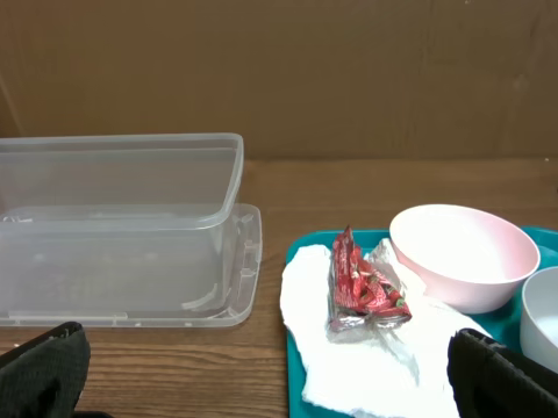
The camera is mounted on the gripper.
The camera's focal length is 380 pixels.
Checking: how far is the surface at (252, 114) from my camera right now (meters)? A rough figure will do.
about 0.59 m
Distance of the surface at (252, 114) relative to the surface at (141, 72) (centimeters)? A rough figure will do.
about 18 cm
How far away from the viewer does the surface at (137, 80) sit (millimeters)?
about 569 mm
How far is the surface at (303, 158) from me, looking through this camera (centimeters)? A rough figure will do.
about 62 cm
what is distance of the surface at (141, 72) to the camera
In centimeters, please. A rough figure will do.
about 56 cm
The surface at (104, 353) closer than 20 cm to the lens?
no
